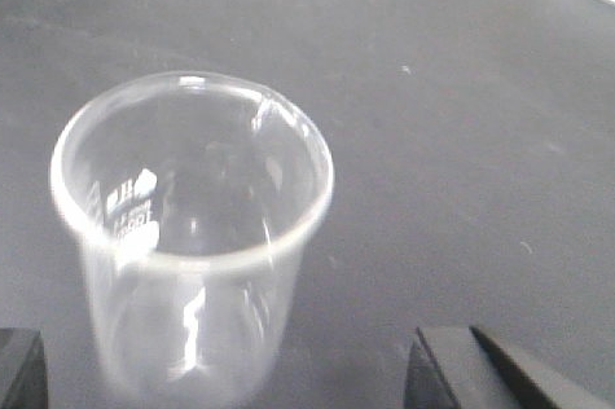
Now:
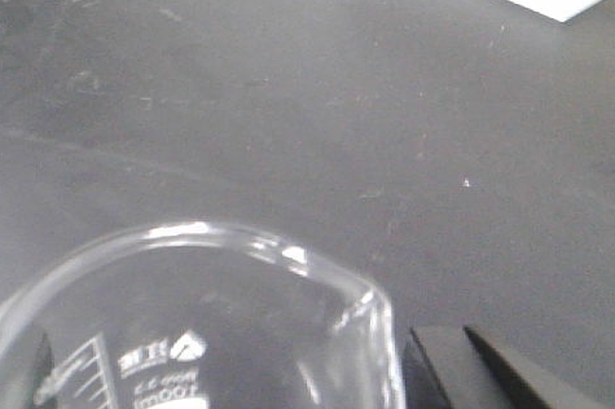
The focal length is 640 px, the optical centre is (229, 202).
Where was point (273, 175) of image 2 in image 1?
[254, 60]
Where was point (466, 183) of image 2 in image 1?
[406, 70]
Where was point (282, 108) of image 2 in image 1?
[259, 8]
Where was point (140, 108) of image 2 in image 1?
[138, 4]
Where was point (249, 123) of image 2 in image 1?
[231, 20]
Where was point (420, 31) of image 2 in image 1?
out of view
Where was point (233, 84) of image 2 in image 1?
out of view
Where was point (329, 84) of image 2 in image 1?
out of view
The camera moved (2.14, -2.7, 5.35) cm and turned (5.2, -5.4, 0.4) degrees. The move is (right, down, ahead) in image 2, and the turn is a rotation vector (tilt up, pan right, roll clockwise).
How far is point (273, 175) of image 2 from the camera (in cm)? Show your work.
In image 1: (254, 60)
Lens distortion: small
With the camera's turn undone = (254, 60) rotated by (-5.2, 5.4, -0.4) degrees = (313, 119)
Disparity in y = 119 - 175 = -56 px
Pixels from centre = 119 - 202 = -83 px
Depth = (focal length * move down - pixels from centre * move ahead) / disparity = (640 * (-2.7) - (-83) * 5.35) / (-56) = (-1728 - (-444.05)) / (-56) = -1283.95 / (-56) = 22.9 cm
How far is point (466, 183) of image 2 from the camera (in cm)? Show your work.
In image 1: (406, 70)
Lens distortion: small
With the camera's turn undone = (406, 70) rotated by (-5.2, 5.4, -0.4) degrees = (469, 125)
Disparity in y = 125 - 183 = -58 px
Pixels from centre = 125 - 202 = -77 px
Depth = (focal length * move down - pixels from centre * move ahead) / disparity = (640 * (-2.7) - (-77) * 5.35) / (-58) = (-1728 - (-411.95)) / (-58) = -1316.05 / (-58) = 22.7 cm
